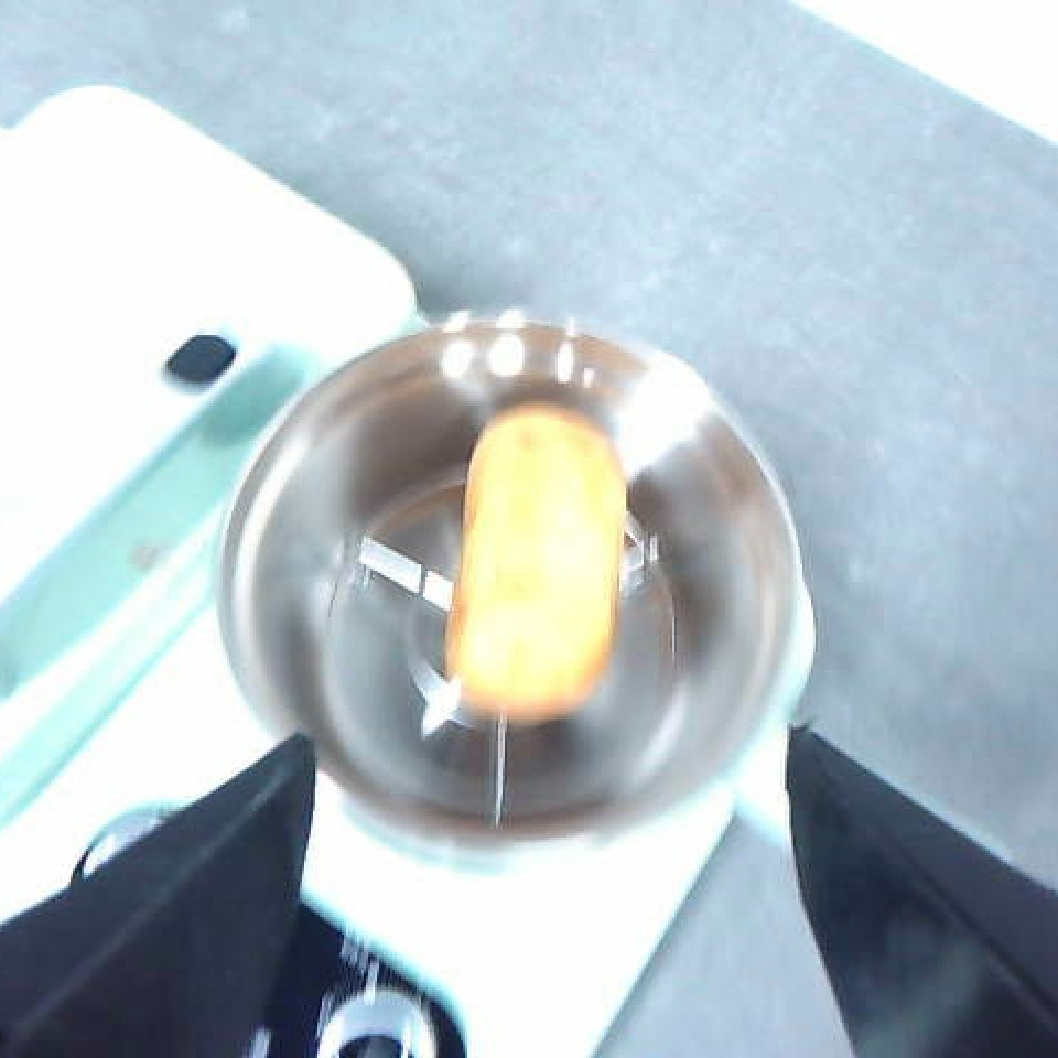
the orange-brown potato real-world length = 4 in
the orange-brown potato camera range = 10 in
